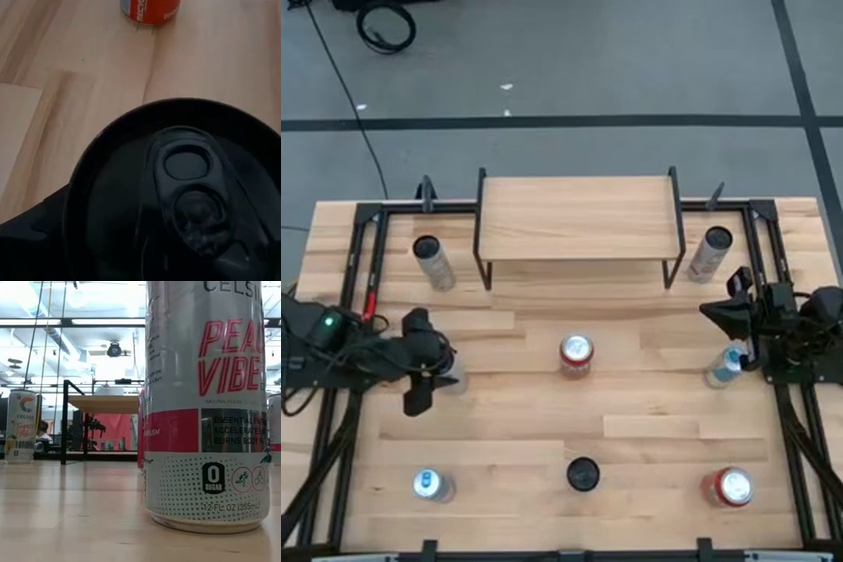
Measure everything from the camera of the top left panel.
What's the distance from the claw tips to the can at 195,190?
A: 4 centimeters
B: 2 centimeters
A
